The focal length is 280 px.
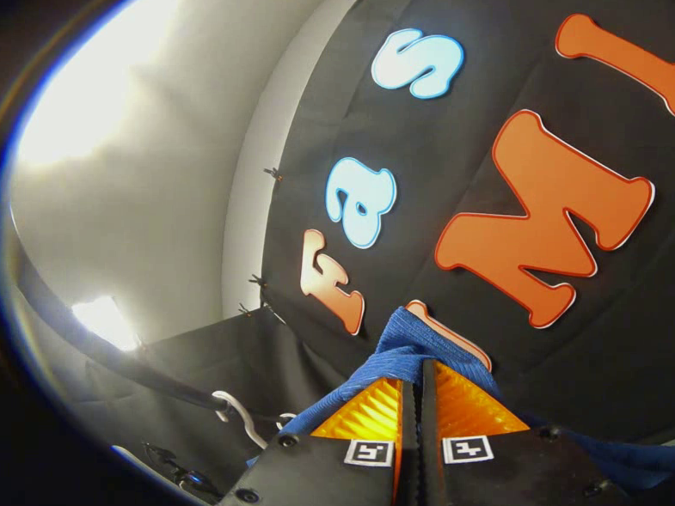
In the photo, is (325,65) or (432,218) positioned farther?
(325,65)

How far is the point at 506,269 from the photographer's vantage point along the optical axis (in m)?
0.428

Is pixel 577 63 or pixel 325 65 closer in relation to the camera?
pixel 577 63

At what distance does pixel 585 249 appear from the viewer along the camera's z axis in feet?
1.011

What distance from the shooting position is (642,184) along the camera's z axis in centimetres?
20.3

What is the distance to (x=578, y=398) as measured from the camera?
0.347m

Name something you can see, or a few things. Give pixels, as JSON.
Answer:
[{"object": "white hook", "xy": [245, 417]}, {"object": "rail", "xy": [118, 365]}]

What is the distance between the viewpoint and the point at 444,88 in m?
0.431

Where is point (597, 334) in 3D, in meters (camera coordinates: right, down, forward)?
(0.449, 0.183, 0.309)

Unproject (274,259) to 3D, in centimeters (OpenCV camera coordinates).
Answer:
(-26.0, 3.3, 110.9)

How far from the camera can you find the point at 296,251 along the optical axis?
0.975 m

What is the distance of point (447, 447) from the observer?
5.8 centimetres

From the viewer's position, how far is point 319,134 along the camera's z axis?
770 mm

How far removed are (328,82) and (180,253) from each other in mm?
1629

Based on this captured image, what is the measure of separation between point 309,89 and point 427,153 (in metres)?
0.573

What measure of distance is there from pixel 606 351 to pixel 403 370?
507mm

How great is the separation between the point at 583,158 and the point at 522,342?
0.413 m

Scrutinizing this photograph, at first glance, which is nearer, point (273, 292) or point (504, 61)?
point (504, 61)
